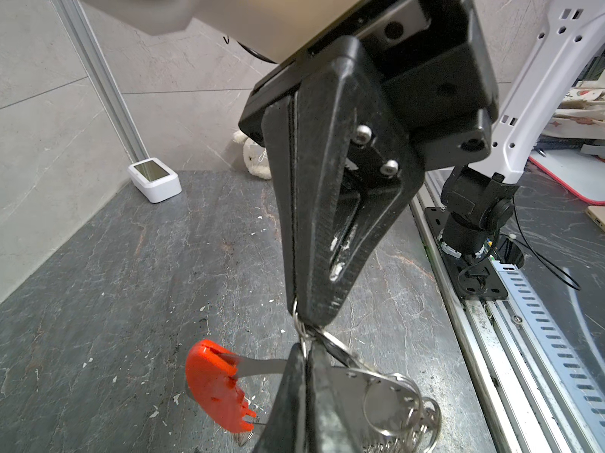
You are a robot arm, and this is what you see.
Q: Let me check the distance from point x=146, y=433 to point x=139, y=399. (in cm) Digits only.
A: 3.9
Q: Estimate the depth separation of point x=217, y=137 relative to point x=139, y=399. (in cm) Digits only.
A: 38.5
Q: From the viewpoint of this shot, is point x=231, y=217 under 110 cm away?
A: yes
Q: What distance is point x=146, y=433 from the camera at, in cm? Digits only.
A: 29.3
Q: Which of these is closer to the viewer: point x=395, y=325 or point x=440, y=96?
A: point x=440, y=96
